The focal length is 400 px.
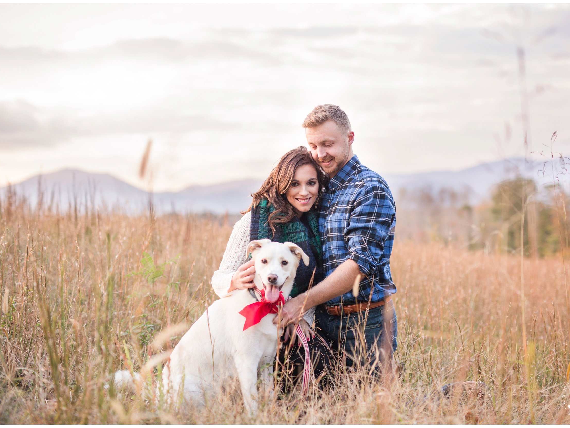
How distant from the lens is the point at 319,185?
3.39 metres

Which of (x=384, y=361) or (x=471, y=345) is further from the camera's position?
(x=471, y=345)

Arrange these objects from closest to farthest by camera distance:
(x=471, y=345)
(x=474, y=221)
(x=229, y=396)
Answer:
(x=229, y=396), (x=471, y=345), (x=474, y=221)

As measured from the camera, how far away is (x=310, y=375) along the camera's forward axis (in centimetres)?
296

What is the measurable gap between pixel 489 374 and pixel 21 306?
13.1 feet

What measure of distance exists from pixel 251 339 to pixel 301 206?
1096 mm

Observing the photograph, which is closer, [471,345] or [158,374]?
[158,374]

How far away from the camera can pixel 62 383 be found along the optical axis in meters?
2.65

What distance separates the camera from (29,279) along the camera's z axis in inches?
145

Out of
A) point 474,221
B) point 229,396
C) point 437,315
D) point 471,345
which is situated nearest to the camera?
point 229,396

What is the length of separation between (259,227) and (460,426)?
2001 mm

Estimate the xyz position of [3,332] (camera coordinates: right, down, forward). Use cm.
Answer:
(-224, 95, 326)

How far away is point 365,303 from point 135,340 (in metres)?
1.72

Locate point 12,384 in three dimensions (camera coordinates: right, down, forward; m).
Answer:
(-2.01, 1.26, 3.01)

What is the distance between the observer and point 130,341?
3.81 meters

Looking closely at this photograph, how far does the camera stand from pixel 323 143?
11.0 ft

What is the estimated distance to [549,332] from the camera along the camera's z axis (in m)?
4.45

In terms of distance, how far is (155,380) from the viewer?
2.89 m

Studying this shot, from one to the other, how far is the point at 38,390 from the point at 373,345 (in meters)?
2.43

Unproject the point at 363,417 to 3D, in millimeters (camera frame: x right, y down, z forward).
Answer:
(528, 1363, 2662)

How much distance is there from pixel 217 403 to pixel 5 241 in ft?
10.1

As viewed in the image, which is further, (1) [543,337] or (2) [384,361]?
(1) [543,337]

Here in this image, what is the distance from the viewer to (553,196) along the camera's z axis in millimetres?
3004
